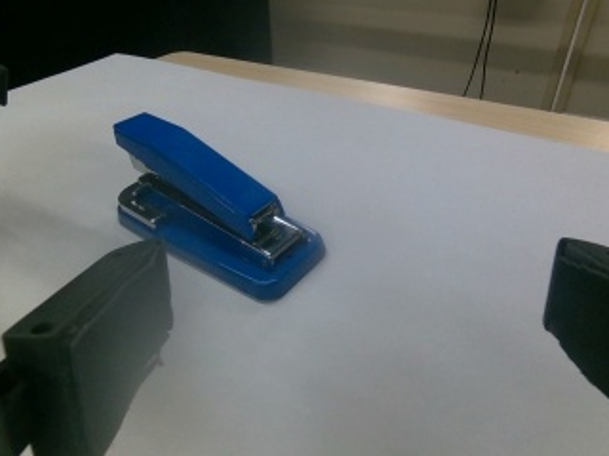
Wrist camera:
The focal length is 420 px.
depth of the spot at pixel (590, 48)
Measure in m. 1.13 m
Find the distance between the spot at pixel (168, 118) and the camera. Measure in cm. 38 cm
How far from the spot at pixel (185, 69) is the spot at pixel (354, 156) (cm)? 29 cm
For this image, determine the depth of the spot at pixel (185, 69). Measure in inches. 19 in
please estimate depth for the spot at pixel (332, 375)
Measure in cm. 17 cm
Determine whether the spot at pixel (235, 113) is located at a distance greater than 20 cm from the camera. Yep
